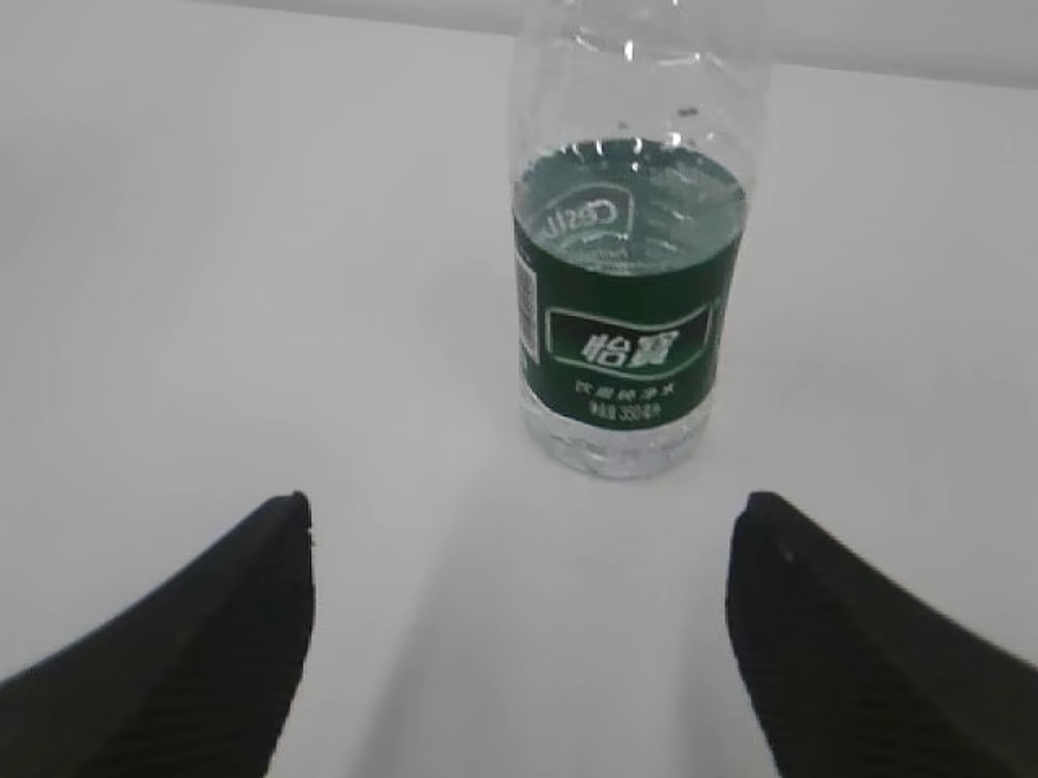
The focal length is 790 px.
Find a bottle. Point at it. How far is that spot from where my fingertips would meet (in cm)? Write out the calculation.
Where the fingertips would meet: pixel (515, 526), depth: about 12.1 cm
Bottle: pixel (628, 339), depth: about 19.2 cm
Forward = object depth - fingertip depth = 19.2 - 12.1 = 7.1 cm
Right of the fingertips: about 2.7 cm
Down from the fingertips: about -3.0 cm
Total distance = sqrt(forward^2 + right^2 + down^2) = sqrt(7.1^2 + 2.7^2 + (-3.0)^2) = 8.2 cm
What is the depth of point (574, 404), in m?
0.21
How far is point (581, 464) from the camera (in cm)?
23.2
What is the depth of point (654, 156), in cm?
17.2
